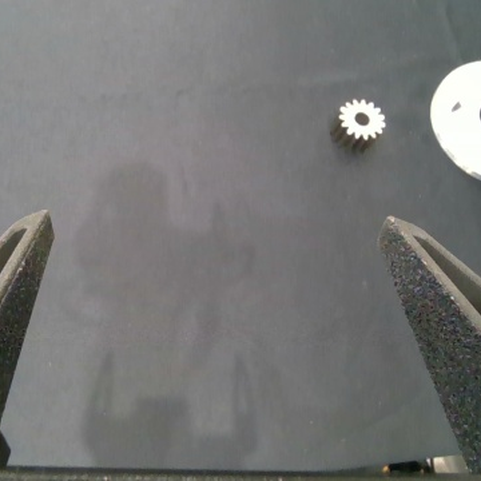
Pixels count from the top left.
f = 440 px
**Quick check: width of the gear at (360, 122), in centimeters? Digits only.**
3.9

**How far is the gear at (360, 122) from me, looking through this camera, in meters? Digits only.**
0.408

